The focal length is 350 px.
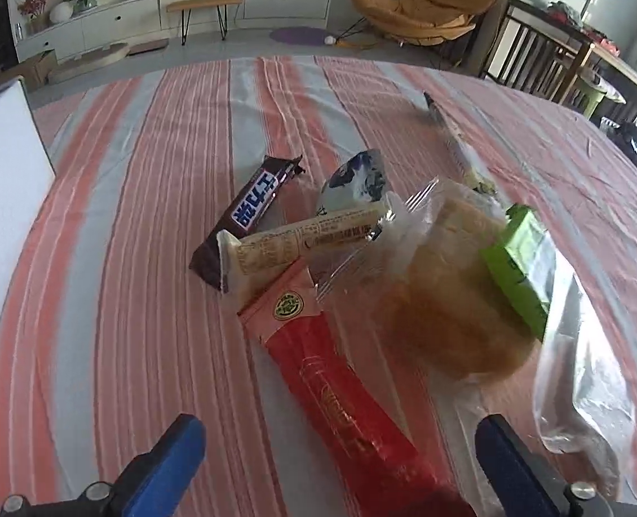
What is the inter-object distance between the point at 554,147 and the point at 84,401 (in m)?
0.540

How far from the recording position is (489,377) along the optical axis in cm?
14.5

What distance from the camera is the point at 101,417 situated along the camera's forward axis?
13.0cm

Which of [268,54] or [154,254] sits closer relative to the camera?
[154,254]

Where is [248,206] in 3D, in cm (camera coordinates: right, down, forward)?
(-4.0, -3.0, 19.5)

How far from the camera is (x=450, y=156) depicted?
0.294 m

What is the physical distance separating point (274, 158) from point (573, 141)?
475 mm

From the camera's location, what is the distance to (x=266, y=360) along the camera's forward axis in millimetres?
159

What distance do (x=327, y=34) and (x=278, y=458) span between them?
260.1 cm

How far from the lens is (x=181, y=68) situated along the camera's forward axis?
1.232 ft

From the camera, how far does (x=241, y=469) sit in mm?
125

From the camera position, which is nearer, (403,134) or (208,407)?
(208,407)

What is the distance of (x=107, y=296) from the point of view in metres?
0.171

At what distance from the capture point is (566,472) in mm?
129

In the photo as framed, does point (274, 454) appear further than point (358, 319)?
No

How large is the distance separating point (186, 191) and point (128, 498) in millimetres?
204

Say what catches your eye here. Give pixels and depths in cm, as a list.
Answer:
- cream packet (300, 245): 17.0 cm
- bread (452, 294): 13.7 cm
- brown bar (248, 213): 19.2 cm

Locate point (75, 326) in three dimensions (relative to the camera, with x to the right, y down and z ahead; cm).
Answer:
(-13.7, 3.1, 15.7)
